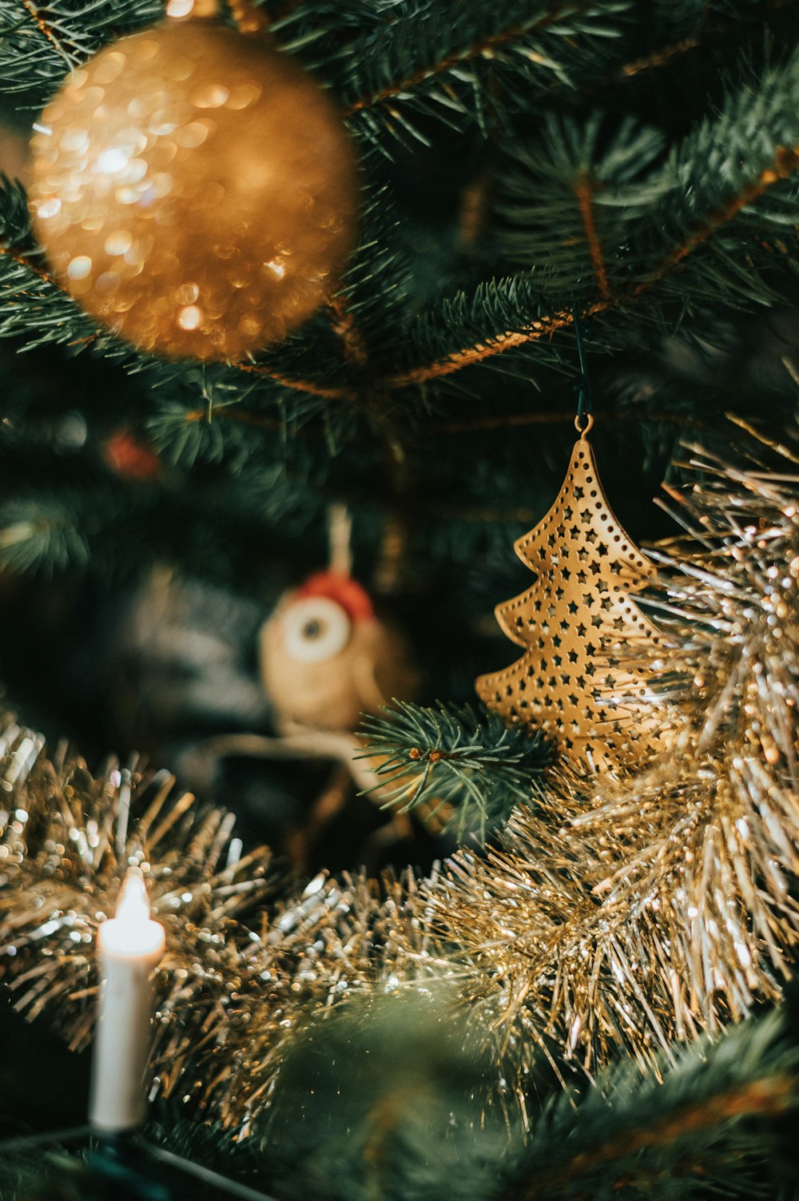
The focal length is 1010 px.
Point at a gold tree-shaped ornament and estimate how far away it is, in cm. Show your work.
Location: (578, 630)
Edge pixels: (578, 424), (581, 761)
Span in pixels = √((581 − 578)² + (761 − 424)²) = 337 px
Real span ≈ 8.2 cm
Distance from the camera = focal length × real span / span in pixels = 1010 × 8.2 / 337 = 24.6 cm
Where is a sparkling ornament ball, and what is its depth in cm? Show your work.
Location: (195, 191)
Edge pixels: (109, 47), (281, 338)
Span in pixels = √((281 − 109)² + (338 − 47)²) = 338 px
Real span ≈ 7.2 cm
Distance from the camera = focal length × real span / span in pixels = 1010 × 7.2 / 338 = 21.5 cm
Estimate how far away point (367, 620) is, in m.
0.36
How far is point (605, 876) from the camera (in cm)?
22.2
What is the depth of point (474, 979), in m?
0.25
